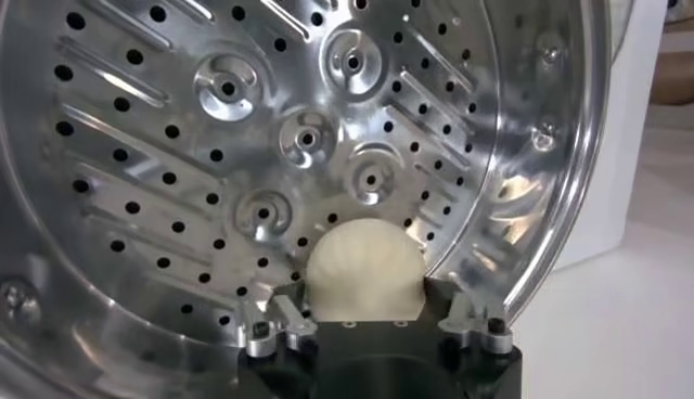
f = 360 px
Question: From the camera's point of view, is the spot at column 201, row 293 or the spot at column 581, row 35 farther away?
A) the spot at column 581, row 35
B) the spot at column 201, row 293
Answer: B)

Question: How far is the spot at column 640, row 120 from me, looking through this camera?
A) 1008 mm
B) 548 mm
Answer: B)

Question: How far away from the viewer does the spot at column 60, row 152 sit?
A) 167 mm
B) 101 mm
Answer: A)

Question: is the spot at column 247, row 272 more distant from the lens than the spot at column 60, row 50
A) No
B) Yes
Answer: B)

Question: Measure the straight-line distance from the spot at column 60, row 152 to the spot at column 201, row 293.
A) 104 mm
B) 62 mm
C) 37 mm
D) 175 mm
Answer: A)

Question: Roughly how far is the spot at column 60, row 50 from the spot at column 640, row 120 in the actual scene?
A) 1095 mm
B) 702 mm
C) 450 mm
Answer: B)

